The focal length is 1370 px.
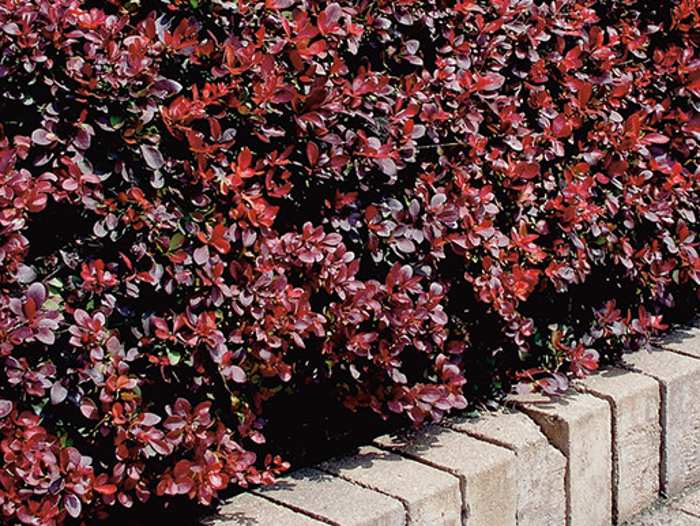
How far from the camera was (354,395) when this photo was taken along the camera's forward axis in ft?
9.16

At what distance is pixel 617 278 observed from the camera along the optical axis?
325 cm

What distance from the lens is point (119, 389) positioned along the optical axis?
2.40m

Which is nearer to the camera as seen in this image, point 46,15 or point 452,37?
point 46,15

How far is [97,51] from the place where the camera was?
2.47 metres

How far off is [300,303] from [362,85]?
0.47 meters

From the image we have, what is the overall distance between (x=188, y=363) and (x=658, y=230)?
130 centimetres

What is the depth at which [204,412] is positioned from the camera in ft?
8.11

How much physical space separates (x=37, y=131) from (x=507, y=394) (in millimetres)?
1225

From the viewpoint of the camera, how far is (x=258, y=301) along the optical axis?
2.54 metres

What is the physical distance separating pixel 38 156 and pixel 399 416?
3.22 ft

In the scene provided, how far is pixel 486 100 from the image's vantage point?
295 cm

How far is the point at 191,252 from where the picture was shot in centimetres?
252

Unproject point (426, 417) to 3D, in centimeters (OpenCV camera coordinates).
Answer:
(17, 33, 296)

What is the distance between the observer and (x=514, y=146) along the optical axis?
297 cm

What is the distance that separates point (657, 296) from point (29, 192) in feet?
5.22

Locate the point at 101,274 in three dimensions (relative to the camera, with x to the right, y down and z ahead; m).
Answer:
(-0.43, 0.02, 2.39)

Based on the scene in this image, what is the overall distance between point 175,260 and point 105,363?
0.23 metres

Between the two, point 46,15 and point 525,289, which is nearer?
point 46,15

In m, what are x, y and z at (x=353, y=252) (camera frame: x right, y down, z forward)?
(0.01, -0.02, 2.73)
